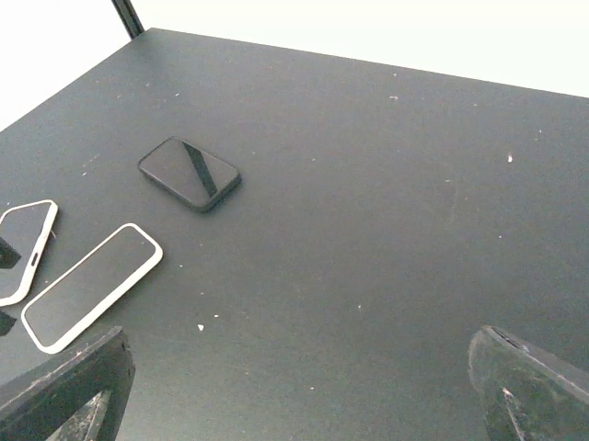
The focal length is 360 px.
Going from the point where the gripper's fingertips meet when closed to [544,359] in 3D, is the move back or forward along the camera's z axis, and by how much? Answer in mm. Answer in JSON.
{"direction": "back", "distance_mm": 24}

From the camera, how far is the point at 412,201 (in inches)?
15.49

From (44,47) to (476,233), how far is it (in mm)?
847

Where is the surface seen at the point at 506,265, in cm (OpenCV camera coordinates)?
(20.0, 4.0, 33.1)

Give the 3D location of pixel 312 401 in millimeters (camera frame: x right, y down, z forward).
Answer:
(18, 147, 291)

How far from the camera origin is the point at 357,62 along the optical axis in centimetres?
58.0

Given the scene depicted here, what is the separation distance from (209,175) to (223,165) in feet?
0.07

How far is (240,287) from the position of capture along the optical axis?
368 millimetres

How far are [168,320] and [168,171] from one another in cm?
20.9

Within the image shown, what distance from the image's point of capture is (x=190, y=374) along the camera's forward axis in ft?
1.06

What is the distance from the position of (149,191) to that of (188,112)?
0.551 ft

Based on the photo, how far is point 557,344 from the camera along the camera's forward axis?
0.932 feet

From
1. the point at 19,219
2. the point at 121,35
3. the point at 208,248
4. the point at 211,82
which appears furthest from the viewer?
the point at 121,35

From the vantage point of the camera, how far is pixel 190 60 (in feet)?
2.26

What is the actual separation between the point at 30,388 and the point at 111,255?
1.305 feet

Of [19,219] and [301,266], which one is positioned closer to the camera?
[301,266]

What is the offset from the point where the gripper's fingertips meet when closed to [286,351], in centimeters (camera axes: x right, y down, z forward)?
(-0.6, 8.2, 22.5)

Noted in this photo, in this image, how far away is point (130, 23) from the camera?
81.9cm

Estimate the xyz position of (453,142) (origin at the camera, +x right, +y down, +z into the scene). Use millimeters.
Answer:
(197, -96, 435)

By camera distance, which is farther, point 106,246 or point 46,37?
point 46,37

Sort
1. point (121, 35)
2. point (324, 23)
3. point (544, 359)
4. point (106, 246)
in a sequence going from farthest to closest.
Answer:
point (121, 35) → point (324, 23) → point (106, 246) → point (544, 359)

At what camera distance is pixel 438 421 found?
26.8 cm

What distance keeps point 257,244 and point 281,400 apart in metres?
0.16

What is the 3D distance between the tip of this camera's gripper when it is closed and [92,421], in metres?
0.05

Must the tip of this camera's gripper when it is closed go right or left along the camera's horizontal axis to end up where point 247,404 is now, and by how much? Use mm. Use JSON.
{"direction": "left", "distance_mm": 39}

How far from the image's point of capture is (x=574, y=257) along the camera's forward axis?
32.4 centimetres

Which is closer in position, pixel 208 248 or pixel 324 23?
pixel 208 248
